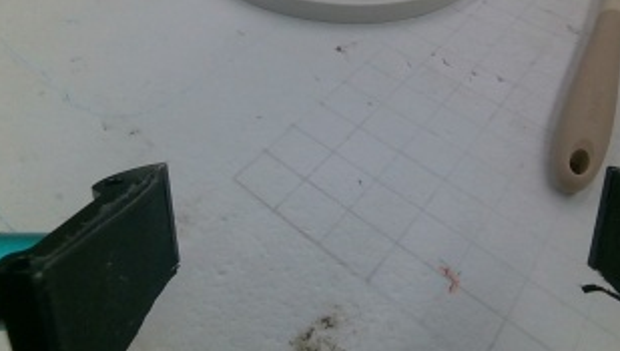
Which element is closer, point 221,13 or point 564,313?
point 564,313

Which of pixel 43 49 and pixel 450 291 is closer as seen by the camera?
pixel 450 291

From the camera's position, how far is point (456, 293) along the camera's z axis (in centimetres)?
16.0

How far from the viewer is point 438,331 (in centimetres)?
15.2

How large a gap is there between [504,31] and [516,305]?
0.558ft

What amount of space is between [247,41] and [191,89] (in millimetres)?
46

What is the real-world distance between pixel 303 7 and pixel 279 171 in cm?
11.4

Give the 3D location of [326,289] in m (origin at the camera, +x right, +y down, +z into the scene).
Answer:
(0.006, 0.042, 0.162)

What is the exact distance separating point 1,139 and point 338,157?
151mm

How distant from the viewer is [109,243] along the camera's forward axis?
7.2cm

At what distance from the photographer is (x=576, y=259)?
167 mm

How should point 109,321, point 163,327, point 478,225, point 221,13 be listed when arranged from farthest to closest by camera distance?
1. point 221,13
2. point 478,225
3. point 163,327
4. point 109,321

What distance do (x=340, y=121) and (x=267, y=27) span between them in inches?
3.27

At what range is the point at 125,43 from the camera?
0.796ft

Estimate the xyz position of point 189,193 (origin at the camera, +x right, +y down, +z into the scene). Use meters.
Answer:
(-0.050, 0.007, 0.186)

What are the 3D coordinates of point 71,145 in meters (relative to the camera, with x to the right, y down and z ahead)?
(-0.106, -0.014, 0.201)

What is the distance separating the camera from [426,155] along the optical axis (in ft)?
0.648

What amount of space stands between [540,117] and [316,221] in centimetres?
12.8

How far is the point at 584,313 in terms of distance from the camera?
15.5 cm

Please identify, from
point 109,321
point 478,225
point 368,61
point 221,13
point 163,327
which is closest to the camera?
point 109,321

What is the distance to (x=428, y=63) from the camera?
234mm

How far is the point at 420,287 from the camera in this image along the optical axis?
162 millimetres
